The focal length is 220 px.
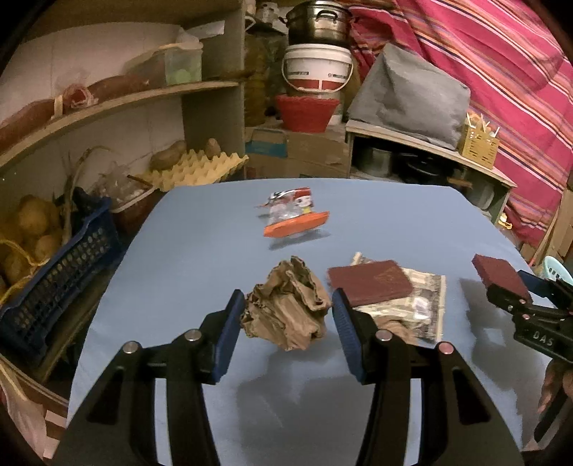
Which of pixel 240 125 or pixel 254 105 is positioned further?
pixel 254 105

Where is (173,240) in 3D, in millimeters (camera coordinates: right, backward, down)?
(-166, -290, 7)

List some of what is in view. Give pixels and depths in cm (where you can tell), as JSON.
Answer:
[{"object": "crumpled brown paper ball", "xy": [287, 305], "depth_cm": 12.1}, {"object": "blue table", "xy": [201, 229], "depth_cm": 31.0}, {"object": "blue crate", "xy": [54, 283]}, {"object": "egg tray", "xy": [193, 169], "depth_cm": 62.2}]

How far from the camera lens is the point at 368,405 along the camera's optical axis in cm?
13.2

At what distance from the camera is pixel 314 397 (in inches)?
5.60

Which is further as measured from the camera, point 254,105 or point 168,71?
point 254,105

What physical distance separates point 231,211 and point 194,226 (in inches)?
2.49

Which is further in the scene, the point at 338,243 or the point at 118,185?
the point at 118,185

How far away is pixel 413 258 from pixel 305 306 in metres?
0.221

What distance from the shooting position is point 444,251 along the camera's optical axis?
280mm

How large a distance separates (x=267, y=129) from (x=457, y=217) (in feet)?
2.028

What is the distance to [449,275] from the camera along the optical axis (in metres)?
0.242

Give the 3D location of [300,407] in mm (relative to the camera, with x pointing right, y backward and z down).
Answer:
(10, -135, 136)

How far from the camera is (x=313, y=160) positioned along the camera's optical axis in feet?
2.227

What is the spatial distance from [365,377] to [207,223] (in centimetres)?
31.0

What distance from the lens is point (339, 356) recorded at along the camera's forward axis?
0.172m

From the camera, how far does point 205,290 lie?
22.7cm

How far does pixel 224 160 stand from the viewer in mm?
682
